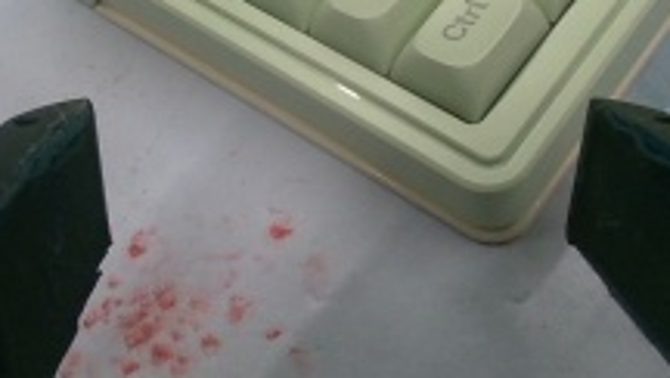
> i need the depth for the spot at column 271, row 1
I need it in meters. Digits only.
0.128
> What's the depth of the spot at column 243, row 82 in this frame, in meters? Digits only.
0.144
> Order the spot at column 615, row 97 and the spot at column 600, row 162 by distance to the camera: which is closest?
spot at column 600, row 162
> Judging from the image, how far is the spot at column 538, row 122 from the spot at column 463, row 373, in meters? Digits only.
0.044
